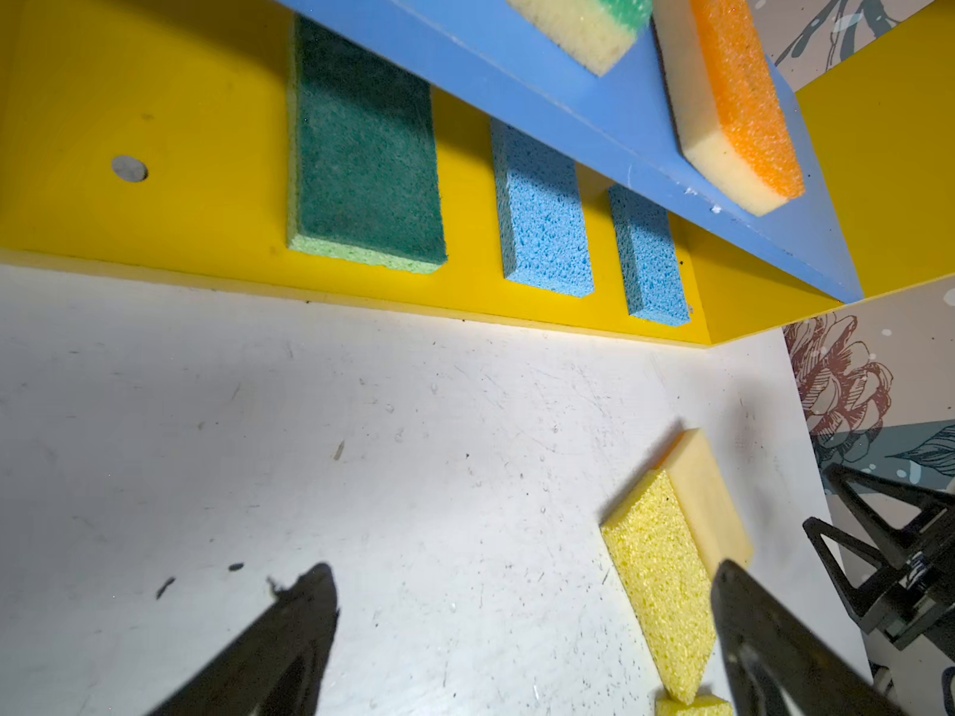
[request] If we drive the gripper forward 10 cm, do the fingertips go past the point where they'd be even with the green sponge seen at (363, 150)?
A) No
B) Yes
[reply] A
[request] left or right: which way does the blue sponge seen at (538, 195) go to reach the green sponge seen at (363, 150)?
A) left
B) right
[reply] A
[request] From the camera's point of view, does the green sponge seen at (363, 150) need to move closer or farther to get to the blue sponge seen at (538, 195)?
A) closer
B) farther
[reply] B
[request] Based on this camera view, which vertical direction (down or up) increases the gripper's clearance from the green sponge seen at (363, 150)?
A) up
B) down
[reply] B
